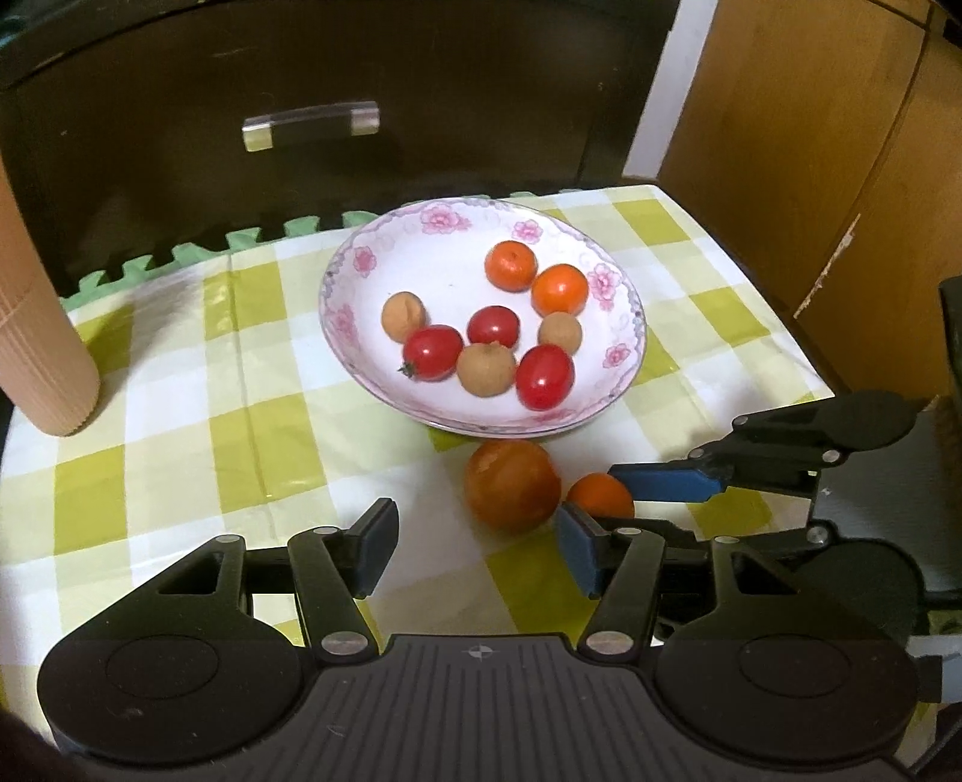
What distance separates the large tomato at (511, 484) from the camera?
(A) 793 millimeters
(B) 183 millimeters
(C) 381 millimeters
B

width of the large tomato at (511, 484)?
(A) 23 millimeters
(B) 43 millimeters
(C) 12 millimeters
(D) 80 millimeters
B

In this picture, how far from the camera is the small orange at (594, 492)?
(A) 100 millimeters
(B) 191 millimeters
B

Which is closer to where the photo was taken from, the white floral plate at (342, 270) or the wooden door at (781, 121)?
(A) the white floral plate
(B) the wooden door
A

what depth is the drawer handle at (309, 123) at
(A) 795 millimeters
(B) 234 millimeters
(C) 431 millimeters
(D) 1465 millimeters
B

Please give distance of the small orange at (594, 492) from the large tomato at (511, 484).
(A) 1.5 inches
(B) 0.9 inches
A

